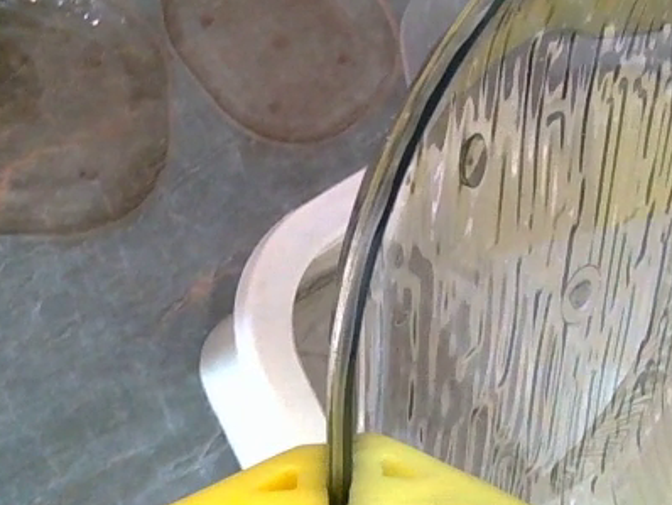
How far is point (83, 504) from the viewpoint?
321 millimetres

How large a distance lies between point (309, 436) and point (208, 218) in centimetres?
20.8

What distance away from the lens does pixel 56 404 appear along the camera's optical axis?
0.325 m

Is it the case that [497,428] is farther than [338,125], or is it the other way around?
[338,125]

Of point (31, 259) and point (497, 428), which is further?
point (31, 259)

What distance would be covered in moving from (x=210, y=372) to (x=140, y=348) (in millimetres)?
40

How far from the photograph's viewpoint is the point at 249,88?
1.312ft

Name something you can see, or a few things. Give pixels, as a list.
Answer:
- clear plate (603,210)

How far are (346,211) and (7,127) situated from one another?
0.224 meters

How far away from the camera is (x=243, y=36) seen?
0.405 m

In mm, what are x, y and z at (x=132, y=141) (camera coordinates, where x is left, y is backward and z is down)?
(112, -365, -62)

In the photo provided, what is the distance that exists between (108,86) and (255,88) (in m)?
0.086

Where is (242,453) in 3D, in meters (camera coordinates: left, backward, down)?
(0.047, -0.337, 0.101)

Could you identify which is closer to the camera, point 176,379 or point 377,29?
point 176,379

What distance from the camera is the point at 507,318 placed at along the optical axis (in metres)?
0.124

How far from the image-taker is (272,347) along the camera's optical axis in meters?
0.189

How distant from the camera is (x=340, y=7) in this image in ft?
1.438

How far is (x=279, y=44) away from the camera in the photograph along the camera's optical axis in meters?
0.414
